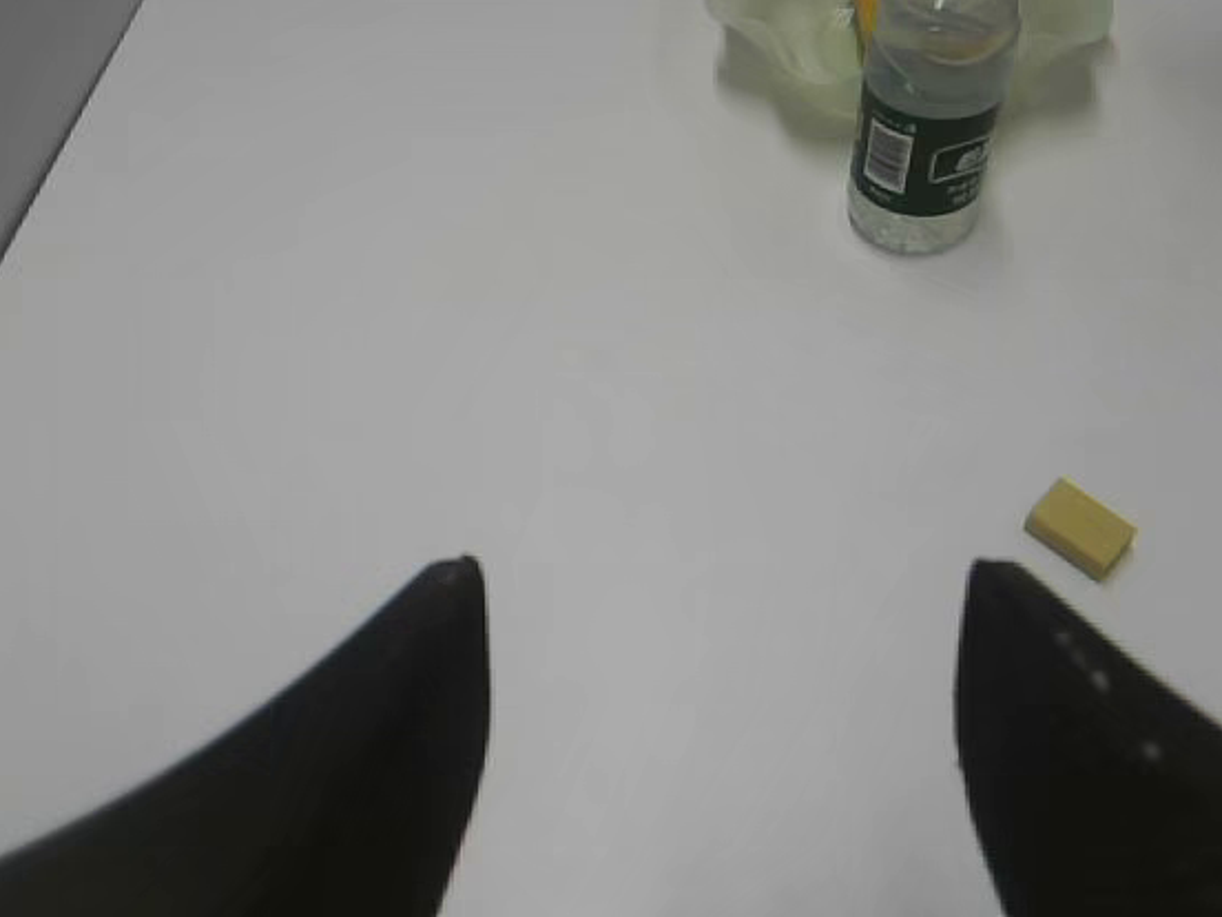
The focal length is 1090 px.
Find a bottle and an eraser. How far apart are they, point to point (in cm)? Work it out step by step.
Bottle: pixel (939, 63), depth ~ 41.6 cm
Eraser: pixel (1065, 519), depth ~ 38.2 cm
Gap across the image ~ 17.2 cm
Depth gap = 41.6 - 38.2 = 3.4 cm
Straight-line distance = sqrt(gap across the image**2 + depth gap**2) = sqrt(17.2**2 + 3.4**2) = 17.5 cm
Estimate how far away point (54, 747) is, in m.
0.344
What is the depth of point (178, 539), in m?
0.395
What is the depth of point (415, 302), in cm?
47.3
